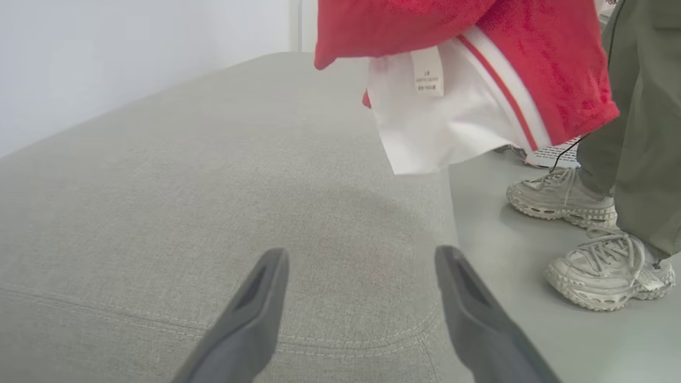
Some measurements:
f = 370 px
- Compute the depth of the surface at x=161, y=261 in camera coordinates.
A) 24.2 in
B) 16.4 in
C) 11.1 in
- C) 11.1 in
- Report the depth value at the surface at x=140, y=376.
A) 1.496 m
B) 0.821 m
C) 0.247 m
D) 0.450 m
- C) 0.247 m
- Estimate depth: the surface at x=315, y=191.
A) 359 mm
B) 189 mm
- A) 359 mm
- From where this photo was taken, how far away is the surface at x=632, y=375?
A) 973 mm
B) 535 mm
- B) 535 mm
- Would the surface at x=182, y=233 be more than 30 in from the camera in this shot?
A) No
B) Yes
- A) No
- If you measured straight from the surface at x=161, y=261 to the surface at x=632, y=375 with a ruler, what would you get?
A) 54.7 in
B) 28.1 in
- B) 28.1 in
